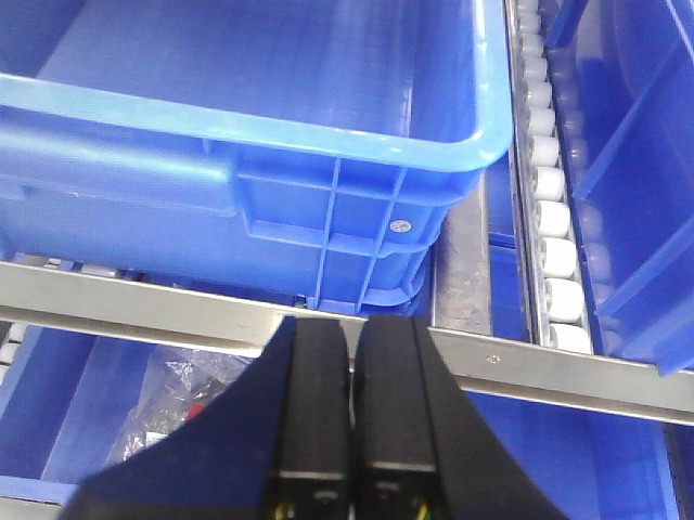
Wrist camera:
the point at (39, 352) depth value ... 722 millimeters
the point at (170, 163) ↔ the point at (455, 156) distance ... 116 millimeters
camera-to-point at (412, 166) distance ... 211 millimeters
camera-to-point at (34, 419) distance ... 723 millimeters
